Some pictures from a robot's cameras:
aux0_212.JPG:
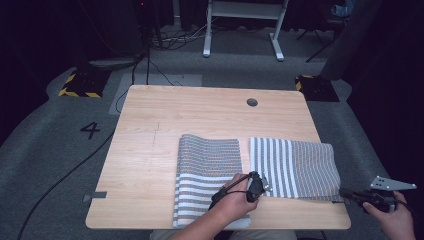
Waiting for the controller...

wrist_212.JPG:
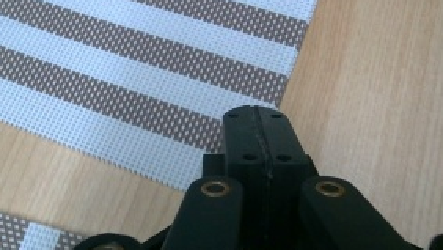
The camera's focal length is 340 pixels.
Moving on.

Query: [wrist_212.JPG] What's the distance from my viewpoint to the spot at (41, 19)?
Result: About 134 mm
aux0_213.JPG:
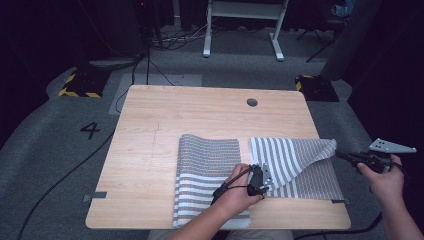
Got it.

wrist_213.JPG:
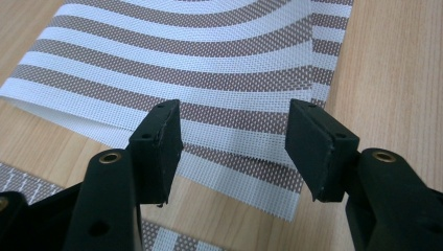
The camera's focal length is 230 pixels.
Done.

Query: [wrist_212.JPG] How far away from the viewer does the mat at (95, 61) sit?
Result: About 127 mm
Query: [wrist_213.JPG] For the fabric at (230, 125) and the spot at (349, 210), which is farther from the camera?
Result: The fabric at (230, 125)
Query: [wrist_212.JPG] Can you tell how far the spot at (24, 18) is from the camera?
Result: About 135 mm
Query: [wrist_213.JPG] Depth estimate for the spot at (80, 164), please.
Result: About 146 mm
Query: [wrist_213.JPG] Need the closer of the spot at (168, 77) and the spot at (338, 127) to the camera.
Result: The spot at (338, 127)
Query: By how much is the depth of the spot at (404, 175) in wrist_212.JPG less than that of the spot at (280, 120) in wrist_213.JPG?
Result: 28 mm
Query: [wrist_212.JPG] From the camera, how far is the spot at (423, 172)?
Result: About 106 mm
